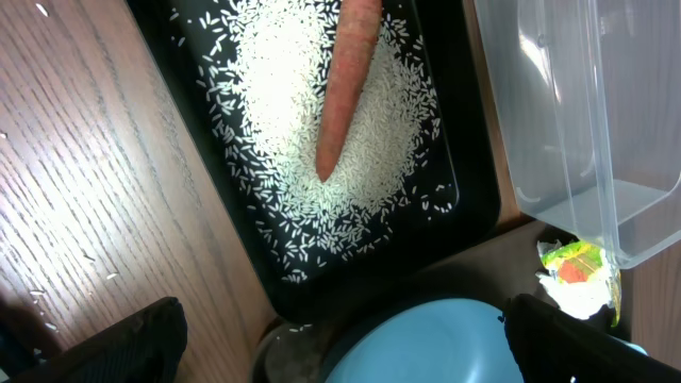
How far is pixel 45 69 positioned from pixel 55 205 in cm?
8.2

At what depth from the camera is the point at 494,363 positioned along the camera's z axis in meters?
0.340

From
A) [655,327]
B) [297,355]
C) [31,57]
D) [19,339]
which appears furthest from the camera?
[655,327]

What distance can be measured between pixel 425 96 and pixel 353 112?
65 mm

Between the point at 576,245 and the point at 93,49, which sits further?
the point at 576,245

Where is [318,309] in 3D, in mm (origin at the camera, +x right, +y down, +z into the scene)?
(-19, 91, 270)

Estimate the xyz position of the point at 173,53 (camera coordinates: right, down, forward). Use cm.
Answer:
(-10.4, -8.5, 21.1)

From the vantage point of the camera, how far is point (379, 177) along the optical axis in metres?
0.272

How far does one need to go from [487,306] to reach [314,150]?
0.736ft

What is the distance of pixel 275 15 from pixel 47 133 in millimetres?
156

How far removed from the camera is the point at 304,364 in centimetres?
29.7

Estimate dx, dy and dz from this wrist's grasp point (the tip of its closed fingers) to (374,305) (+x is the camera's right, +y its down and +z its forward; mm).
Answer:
(28, 66, 207)

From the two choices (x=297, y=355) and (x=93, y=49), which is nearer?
(x=93, y=49)

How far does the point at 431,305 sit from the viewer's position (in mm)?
311

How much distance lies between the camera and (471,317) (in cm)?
32.7

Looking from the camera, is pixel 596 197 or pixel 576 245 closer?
pixel 596 197

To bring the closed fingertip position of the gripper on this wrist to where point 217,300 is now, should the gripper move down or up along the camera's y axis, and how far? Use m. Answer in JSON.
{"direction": "down", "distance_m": 0.048}

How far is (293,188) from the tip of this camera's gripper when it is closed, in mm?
167

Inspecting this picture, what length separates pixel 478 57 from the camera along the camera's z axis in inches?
10.75

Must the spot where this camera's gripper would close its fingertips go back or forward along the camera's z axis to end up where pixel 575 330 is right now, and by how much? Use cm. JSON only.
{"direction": "back", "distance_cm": 2.5}

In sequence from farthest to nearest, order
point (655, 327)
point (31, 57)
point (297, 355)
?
point (655, 327) → point (297, 355) → point (31, 57)

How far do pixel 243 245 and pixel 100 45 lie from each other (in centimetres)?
15.0

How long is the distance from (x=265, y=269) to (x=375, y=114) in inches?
5.63

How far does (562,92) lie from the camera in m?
0.222

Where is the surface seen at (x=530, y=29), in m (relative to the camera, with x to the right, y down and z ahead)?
(0.124, -0.108, 0.227)

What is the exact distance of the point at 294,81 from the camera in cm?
23.6

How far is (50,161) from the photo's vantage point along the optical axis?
20.8 cm
